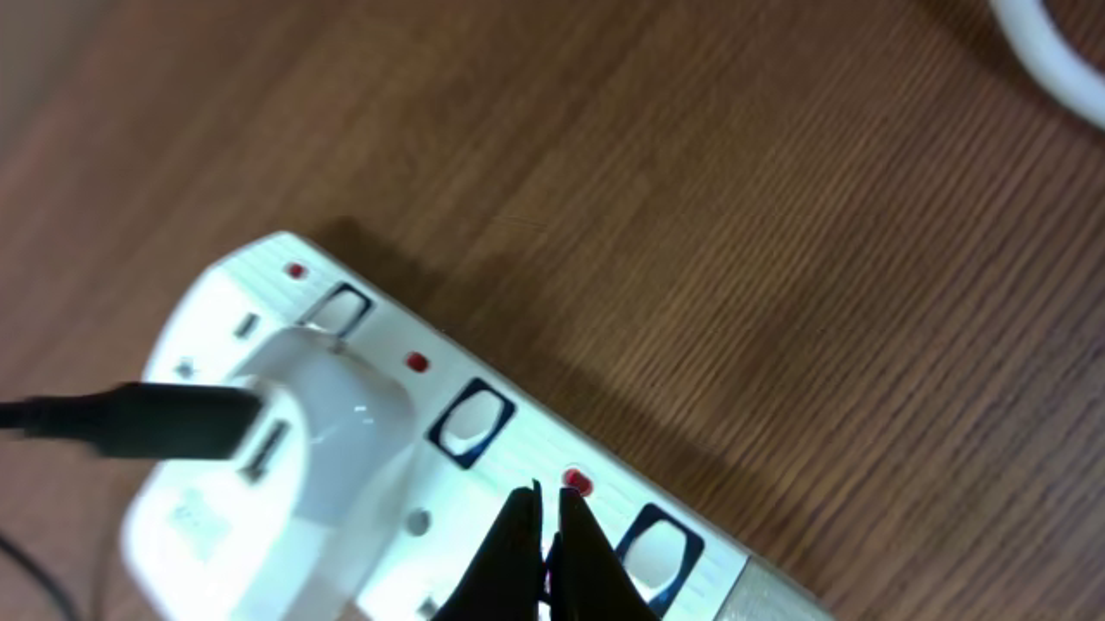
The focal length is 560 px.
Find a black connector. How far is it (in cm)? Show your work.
Location: (157, 420)
Endpoints: (129, 458), (132, 382)
Span in the image = sqrt((132 - 129)^2 + (458 - 382)^2) = 76 px
Real span: about 1.4 cm
Distance = focal length * real span / span in the image = 560 * 1.4 / 76 = 10.3 cm
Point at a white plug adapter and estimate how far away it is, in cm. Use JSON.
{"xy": [285, 452], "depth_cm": 11.6}
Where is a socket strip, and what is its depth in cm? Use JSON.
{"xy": [434, 492], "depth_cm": 13.8}
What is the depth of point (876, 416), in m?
0.14
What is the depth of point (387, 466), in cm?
12.5
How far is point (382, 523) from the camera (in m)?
0.13
